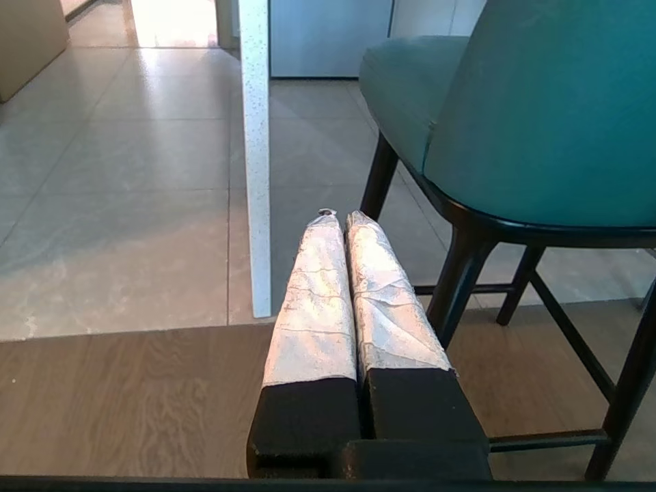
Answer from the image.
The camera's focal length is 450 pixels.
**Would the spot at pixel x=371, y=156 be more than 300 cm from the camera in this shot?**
Nope

